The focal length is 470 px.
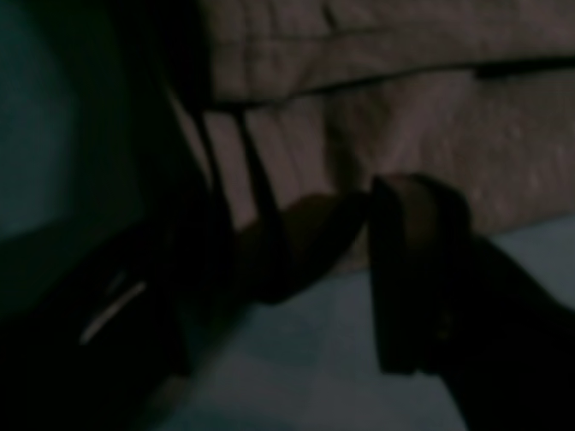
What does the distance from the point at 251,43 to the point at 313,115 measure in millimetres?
24

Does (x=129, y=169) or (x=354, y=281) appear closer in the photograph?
(x=129, y=169)

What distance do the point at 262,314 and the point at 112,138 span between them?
0.06 metres

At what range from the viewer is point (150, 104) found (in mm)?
110

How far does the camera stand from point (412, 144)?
0.13 meters

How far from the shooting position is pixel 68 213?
10.5 centimetres

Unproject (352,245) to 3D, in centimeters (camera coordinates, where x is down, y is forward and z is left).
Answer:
(0.8, 12.1, -1.7)

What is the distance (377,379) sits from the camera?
0.14 metres

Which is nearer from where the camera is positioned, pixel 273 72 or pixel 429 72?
pixel 273 72

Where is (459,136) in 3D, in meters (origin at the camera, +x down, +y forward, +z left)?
(-0.023, 0.138, -0.051)

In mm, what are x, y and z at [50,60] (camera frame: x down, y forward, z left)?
(-33, 103, 50)

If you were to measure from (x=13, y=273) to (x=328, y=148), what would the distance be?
0.251ft

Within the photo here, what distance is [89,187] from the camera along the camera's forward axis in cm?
10.6

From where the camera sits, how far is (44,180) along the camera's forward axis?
10.3cm

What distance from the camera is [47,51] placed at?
0.10 metres

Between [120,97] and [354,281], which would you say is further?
[354,281]

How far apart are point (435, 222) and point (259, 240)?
42 mm

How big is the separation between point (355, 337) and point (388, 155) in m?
0.05

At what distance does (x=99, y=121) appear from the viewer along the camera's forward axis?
10.7cm

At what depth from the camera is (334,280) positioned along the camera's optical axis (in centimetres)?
13.1

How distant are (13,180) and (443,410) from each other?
14.1cm
